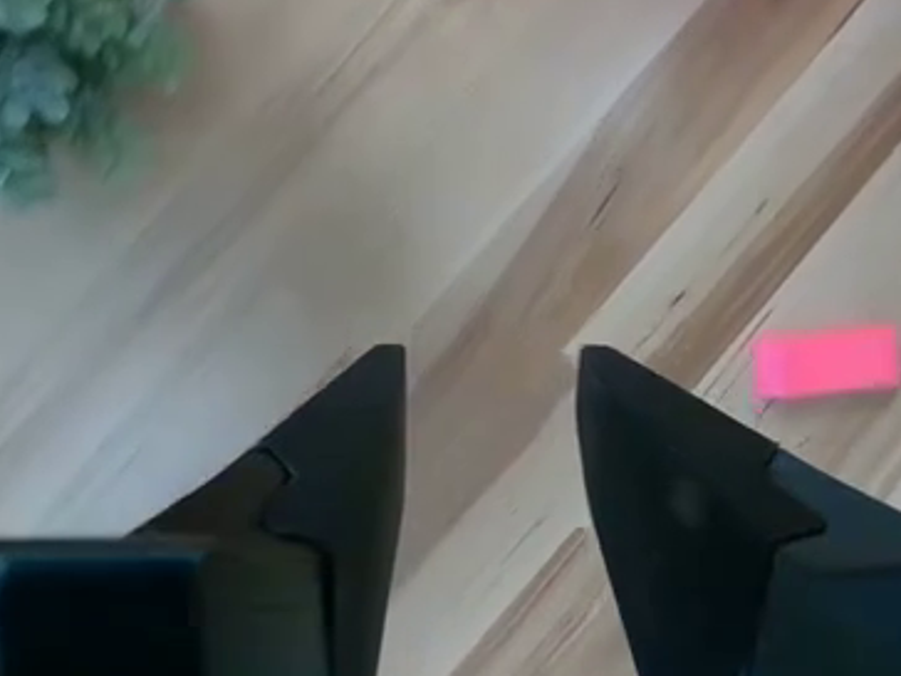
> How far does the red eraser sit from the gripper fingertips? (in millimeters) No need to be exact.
217mm
